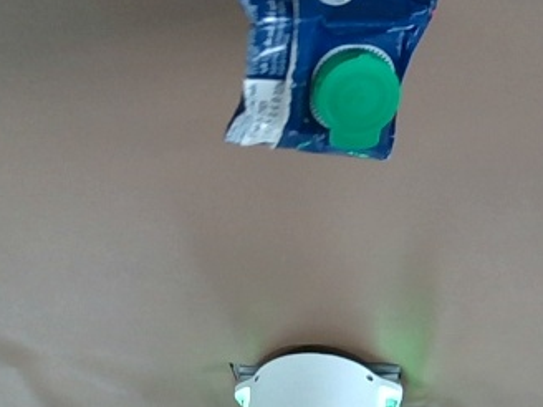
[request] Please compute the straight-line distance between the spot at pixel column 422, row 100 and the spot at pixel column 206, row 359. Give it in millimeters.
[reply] 410 millimeters.
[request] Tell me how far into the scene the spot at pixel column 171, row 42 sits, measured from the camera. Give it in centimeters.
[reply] 45.7 centimeters.
